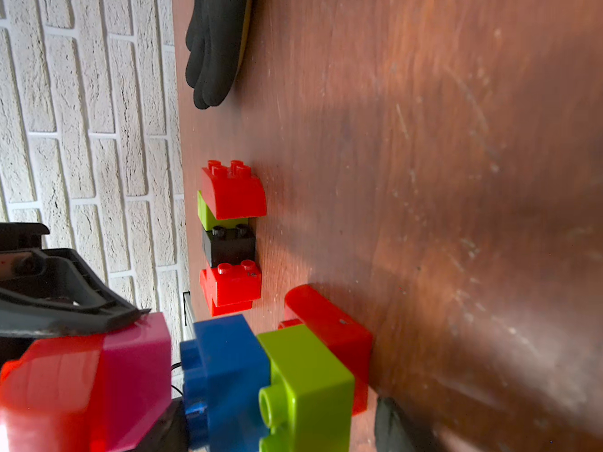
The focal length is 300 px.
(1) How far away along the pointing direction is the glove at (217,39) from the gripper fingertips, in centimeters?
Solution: Approx. 14.2 cm
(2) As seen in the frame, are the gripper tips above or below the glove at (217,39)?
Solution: Below
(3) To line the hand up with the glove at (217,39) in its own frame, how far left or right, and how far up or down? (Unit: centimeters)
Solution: Left 4.0 cm and up 10.8 cm
